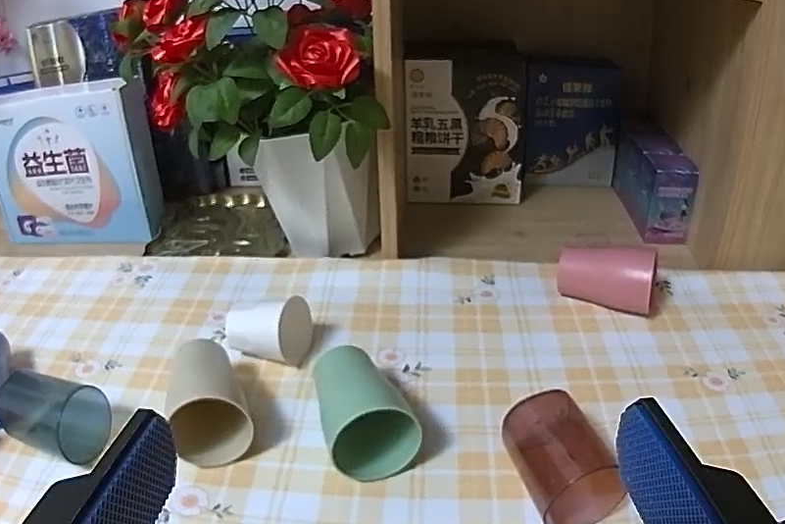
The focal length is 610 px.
**Ignore everything else; how wide is the pink cup at pixel <605, 276>?
A: 12.1 cm B: 6.3 cm**
B

**Which of these two is further from the camera: the translucent brown cup at pixel <566, 466>, the pink cup at pixel <605, 276>?
A: the translucent brown cup B: the pink cup**
B

